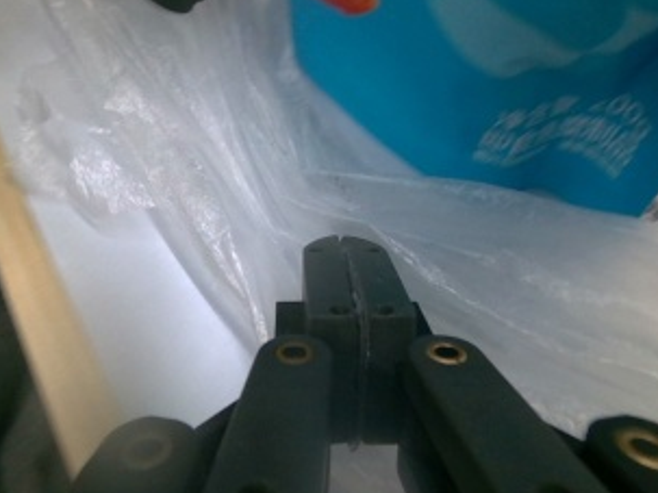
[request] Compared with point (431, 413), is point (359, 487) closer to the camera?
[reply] no
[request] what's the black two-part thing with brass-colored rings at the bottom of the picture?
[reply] a robot gripper
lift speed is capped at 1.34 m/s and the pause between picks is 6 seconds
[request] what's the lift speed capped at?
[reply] 1.34 m/s
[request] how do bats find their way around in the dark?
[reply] many bats use echolocation, making high-pitched sounds and listening for the echoes.
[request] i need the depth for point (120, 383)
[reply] about 11 centimetres
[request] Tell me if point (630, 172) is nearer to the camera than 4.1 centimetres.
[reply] no
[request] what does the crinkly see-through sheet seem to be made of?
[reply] thin clear plastic
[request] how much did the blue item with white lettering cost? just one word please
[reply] unknown
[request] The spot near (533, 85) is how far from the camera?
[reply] about 9 centimetres
